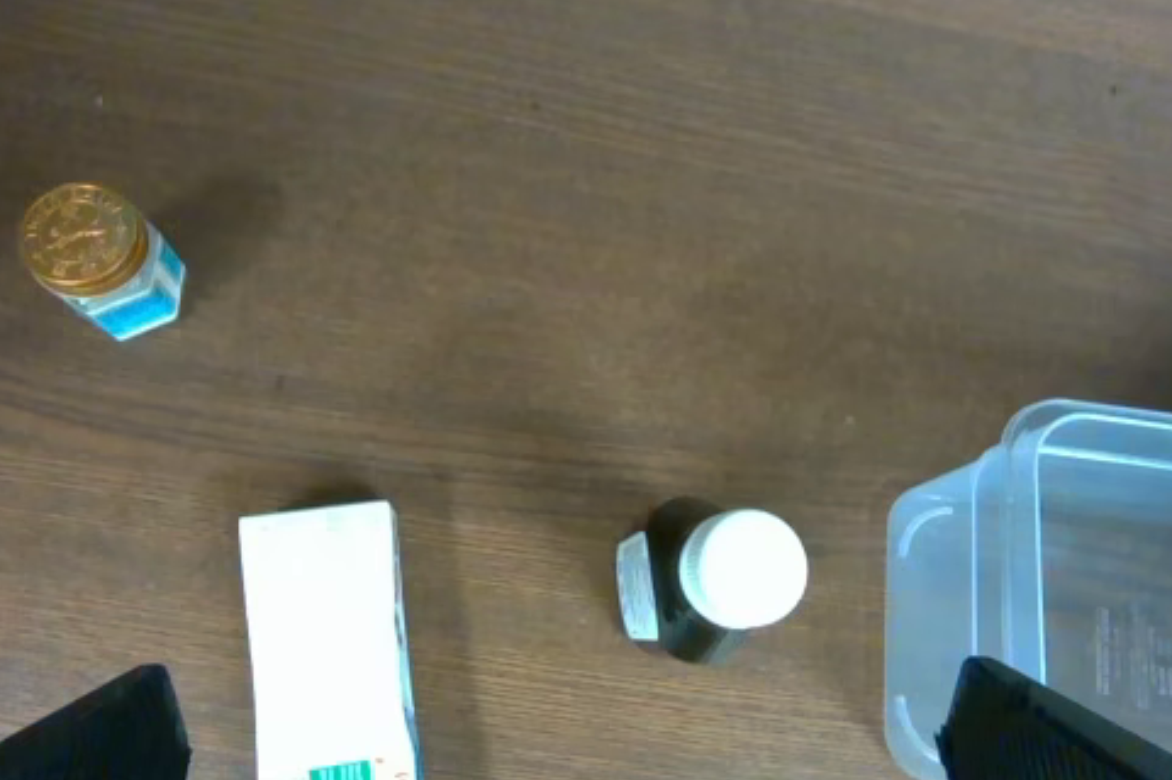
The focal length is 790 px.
Tell me if the small gold-capped jar would slide into a 9cm opening without touching the sides.
yes
dist the dark bottle located at column 712, row 566 to the small gold-capped jar located at column 96, row 252 in centimeters? Tell me briefly.
About 22.8cm, straight-line.
